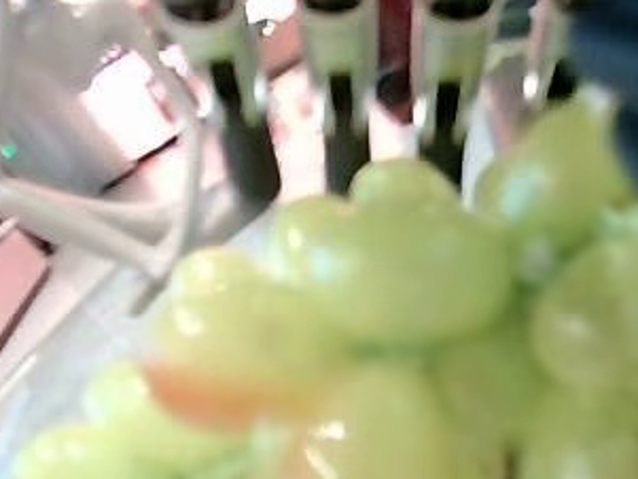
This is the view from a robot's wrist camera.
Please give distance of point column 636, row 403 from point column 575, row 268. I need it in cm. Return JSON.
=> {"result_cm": 2.3}
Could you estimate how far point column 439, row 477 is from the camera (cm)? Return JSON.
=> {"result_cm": 9.7}
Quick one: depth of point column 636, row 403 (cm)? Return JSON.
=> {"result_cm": 9.3}
